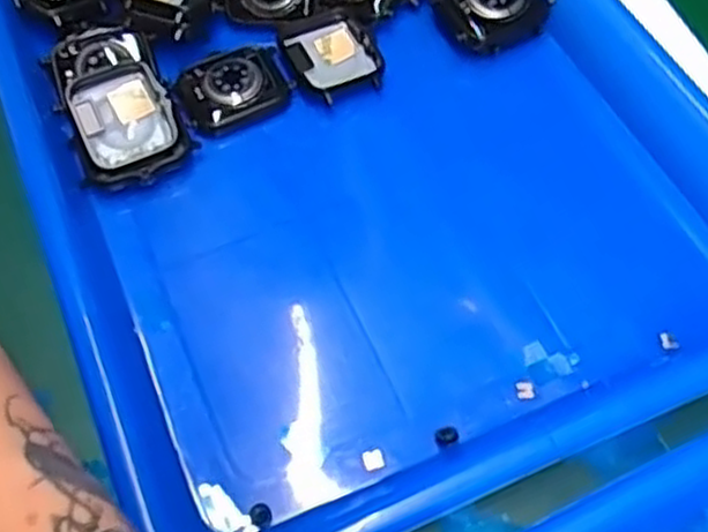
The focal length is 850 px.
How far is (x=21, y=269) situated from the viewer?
1.800 feet

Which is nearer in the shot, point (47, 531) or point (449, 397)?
point (47, 531)

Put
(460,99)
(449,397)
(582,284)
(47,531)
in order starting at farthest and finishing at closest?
(460,99) → (582,284) → (449,397) → (47,531)

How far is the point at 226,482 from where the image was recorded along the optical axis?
0.924ft

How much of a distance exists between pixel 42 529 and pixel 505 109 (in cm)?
25.0

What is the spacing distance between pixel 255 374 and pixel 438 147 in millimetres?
122

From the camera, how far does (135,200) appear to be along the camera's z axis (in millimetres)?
340

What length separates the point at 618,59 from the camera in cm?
36.4

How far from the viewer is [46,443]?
228 millimetres

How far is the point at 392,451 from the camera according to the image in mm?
288

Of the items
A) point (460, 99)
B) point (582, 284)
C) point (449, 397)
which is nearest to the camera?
point (449, 397)

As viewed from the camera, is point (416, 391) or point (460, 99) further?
point (460, 99)

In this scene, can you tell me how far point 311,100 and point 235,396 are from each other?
0.423 feet

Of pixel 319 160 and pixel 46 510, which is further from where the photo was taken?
pixel 319 160

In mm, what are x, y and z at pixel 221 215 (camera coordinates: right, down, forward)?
(-53, -20, 335)

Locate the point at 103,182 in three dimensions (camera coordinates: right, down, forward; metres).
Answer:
(-0.099, -0.033, 0.328)

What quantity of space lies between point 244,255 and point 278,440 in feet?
0.242

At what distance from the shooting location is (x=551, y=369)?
0.303m

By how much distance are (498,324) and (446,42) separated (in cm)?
13.0

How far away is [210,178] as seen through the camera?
343 mm

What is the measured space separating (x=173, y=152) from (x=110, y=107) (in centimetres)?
3.6

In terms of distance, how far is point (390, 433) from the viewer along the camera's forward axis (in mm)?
292

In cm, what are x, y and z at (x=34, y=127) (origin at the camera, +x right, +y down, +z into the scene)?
(-13.4, -5.8, 34.4)
